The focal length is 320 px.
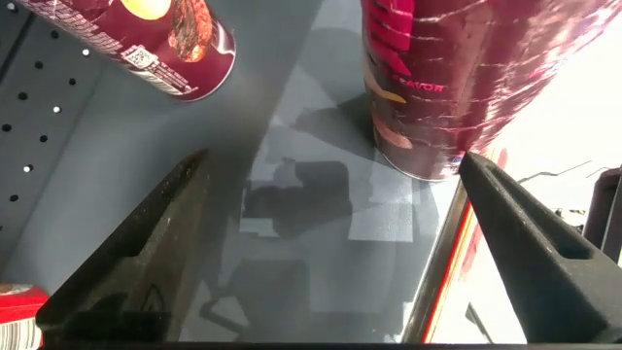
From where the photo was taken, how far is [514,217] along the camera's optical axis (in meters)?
0.094

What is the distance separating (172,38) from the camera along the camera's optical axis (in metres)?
0.177

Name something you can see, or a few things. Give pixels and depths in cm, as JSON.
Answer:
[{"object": "back can", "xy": [155, 39], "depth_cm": 17.0}]

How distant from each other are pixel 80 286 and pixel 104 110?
23.0 cm

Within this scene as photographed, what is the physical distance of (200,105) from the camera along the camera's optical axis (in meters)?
0.227

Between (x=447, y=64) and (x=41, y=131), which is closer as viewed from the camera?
(x=447, y=64)

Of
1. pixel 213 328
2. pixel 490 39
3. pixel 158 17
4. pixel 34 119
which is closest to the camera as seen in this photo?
pixel 490 39

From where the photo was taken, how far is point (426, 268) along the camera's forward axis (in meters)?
0.167

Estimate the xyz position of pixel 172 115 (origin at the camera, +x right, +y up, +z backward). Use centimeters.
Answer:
(-10.3, 4.6, -23.2)

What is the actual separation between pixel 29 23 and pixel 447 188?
29.1cm

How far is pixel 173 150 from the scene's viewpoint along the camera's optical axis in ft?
0.740

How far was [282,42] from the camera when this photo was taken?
0.709 ft

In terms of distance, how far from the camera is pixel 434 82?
8.7 centimetres

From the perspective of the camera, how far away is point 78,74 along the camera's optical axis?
24.6 centimetres

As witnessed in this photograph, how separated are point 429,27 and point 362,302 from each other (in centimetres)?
14.4

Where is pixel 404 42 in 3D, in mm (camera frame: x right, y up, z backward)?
(23, 33, -78)

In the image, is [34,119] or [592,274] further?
[34,119]

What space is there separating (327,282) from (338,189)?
0.054 metres
